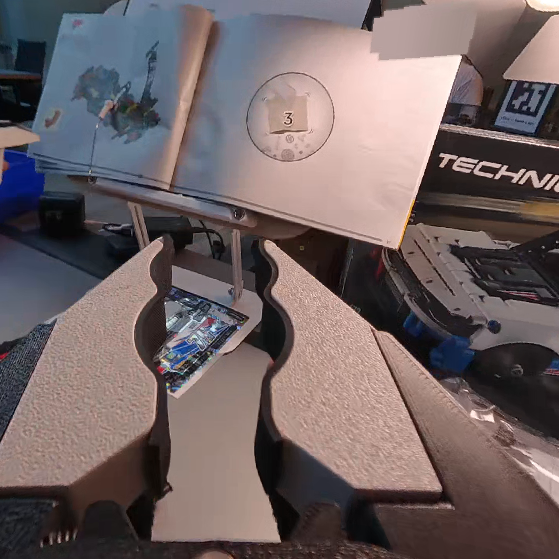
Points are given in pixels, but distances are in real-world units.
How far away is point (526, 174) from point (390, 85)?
0.469 feet

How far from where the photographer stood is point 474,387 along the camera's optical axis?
0.48m

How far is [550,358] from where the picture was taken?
1.406 ft

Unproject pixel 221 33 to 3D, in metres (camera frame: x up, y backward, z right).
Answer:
(0.259, -0.443, -0.066)

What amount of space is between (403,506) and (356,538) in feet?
0.03

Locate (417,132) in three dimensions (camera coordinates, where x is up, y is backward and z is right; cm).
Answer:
(13.8, -42.1, 12.3)

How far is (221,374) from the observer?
0.45 m

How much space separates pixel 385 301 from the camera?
517mm

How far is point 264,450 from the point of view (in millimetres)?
76

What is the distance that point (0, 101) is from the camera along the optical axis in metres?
3.12

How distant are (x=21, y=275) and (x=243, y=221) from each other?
365 mm

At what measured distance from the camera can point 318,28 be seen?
0.42 m

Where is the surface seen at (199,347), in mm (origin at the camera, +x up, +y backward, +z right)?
(-79, -479, -97)

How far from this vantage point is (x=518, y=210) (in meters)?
0.41

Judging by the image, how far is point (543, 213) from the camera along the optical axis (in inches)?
15.84
